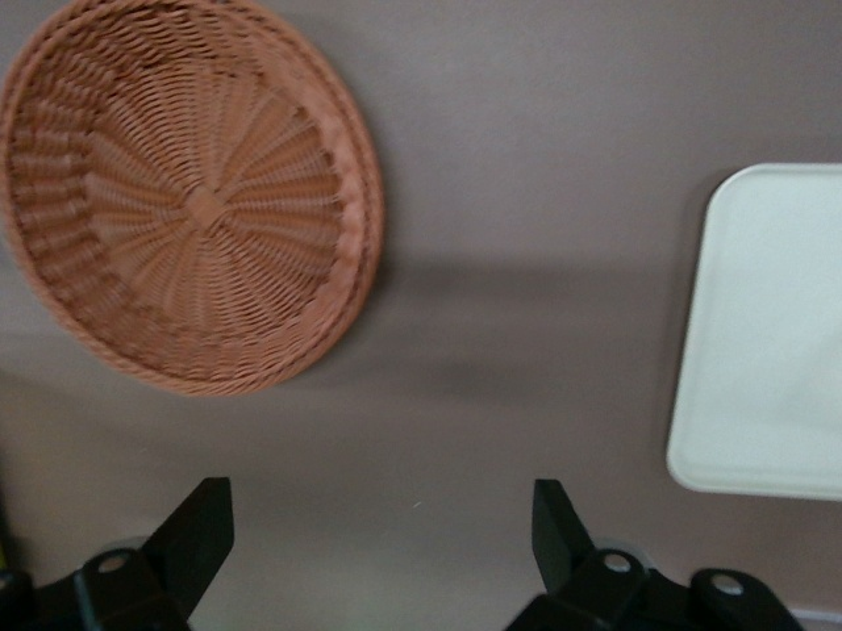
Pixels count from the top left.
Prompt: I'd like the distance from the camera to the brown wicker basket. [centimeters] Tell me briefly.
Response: About 40.7 cm from the camera.

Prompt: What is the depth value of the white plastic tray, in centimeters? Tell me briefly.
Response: Estimated at 41.8 cm.

